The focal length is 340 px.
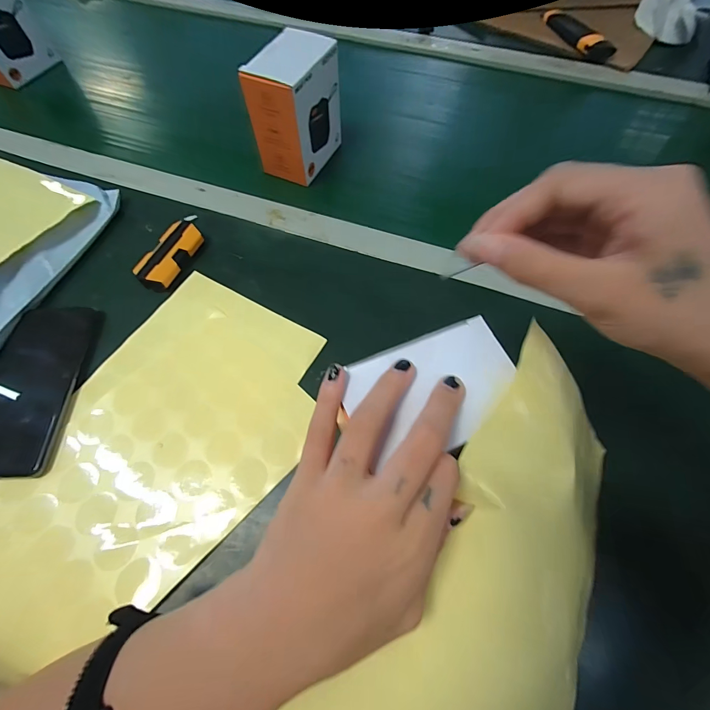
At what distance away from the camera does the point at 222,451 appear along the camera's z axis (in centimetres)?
28.2

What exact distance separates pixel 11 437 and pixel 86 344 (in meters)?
0.092

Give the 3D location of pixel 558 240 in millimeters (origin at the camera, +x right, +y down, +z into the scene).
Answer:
(109, -61, 184)

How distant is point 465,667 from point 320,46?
1.737 ft

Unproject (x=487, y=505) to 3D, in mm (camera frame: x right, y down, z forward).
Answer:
(66, 75, 171)

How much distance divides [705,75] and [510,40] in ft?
0.970

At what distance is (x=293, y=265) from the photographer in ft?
1.195

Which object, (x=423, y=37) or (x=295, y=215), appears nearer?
(x=295, y=215)

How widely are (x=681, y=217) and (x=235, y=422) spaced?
0.298 metres

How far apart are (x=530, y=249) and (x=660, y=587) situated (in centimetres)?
30.3

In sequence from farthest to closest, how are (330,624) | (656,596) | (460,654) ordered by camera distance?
1. (656,596)
2. (460,654)
3. (330,624)

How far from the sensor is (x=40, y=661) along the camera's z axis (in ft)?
0.698

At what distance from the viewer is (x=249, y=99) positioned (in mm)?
357

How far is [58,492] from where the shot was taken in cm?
26.6

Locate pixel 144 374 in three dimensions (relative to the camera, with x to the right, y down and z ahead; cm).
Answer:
(-19.4, 1.8, 31.6)

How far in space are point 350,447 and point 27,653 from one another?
0.843 ft

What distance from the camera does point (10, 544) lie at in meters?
0.247

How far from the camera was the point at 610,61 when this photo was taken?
1.727ft

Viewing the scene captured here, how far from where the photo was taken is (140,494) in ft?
0.881

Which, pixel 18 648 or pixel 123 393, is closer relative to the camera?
pixel 18 648

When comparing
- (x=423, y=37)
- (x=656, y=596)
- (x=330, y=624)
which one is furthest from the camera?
(x=423, y=37)

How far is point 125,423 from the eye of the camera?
0.971 feet

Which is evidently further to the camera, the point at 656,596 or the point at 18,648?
the point at 656,596
